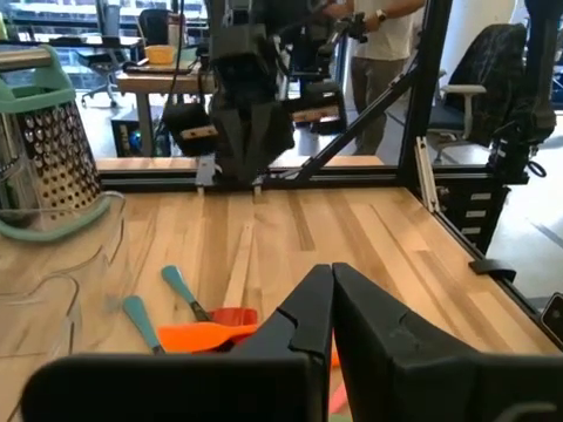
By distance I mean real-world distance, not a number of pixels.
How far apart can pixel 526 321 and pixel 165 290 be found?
435 millimetres

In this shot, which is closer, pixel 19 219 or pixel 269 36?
pixel 269 36

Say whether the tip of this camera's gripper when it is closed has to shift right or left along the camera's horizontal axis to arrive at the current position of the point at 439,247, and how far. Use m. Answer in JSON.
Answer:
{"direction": "right", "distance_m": 0.227}

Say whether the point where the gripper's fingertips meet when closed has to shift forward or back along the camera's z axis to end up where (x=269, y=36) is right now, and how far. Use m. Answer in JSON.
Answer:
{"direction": "forward", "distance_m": 0.253}

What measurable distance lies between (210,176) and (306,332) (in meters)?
0.687

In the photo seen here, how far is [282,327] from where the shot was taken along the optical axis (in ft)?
0.221

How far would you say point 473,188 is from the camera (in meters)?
0.773

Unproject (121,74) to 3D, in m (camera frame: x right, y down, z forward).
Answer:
(-0.751, -0.642, 1.813)

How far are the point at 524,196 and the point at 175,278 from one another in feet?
9.278

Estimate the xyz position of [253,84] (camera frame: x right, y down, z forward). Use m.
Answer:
(-0.027, -0.124, 0.377)

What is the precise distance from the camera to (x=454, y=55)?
280.2 cm

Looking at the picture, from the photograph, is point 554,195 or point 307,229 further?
point 554,195

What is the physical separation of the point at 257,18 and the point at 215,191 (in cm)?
39.8

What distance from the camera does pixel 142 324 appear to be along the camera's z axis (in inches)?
16.51

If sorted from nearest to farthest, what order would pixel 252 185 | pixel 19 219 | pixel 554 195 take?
pixel 19 219
pixel 252 185
pixel 554 195

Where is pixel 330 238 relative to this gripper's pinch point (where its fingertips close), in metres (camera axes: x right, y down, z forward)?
(0.061, 0.023, 0.480)

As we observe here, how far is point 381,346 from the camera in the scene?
61 mm

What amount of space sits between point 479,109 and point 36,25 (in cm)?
382.4

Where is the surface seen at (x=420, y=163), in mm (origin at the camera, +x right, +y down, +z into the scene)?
(264, -90, 711)

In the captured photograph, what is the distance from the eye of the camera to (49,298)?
1.501 ft

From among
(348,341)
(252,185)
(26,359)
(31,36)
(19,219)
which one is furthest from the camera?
(31,36)

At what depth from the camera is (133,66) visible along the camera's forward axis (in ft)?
6.298

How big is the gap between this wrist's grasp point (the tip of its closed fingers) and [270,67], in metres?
0.304

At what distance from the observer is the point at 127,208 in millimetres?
661

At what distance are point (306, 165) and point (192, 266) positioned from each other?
31.4 cm

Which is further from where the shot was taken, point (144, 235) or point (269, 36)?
point (144, 235)

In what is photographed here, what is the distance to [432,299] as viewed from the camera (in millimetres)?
466
